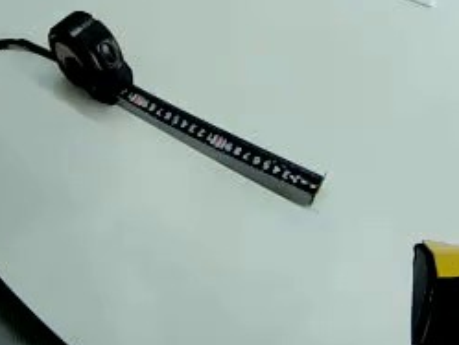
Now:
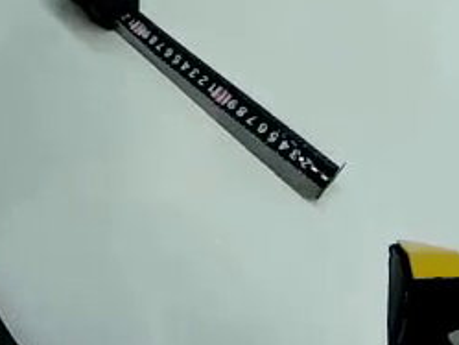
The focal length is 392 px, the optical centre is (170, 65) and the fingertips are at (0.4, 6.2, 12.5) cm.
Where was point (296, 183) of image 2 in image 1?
[292, 196]
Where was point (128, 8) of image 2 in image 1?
[125, 84]
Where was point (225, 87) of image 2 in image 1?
[220, 134]
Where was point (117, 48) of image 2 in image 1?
[120, 118]
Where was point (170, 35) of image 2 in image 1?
[166, 101]
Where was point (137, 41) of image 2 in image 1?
[138, 110]
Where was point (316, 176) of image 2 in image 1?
[306, 187]
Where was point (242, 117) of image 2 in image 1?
[239, 155]
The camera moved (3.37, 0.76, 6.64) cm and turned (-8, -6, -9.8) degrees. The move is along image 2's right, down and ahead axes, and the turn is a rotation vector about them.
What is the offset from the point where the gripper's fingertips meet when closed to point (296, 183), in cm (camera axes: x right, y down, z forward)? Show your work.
In image 1: (292, 196)
Lens distortion: too large to triangulate
Depth by eye ≈ 24.0 cm
Right of the camera ≈ 8.3 cm
Down from the camera ≈ 7.8 cm
Offset = (right, down, depth) − fingertips = (8.3, 7.8, 24.0) − (0.4, 6.2, 12.5) = (7.9, 1.6, 11.5) cm
If I closed now, would that point be between the fingertips? no
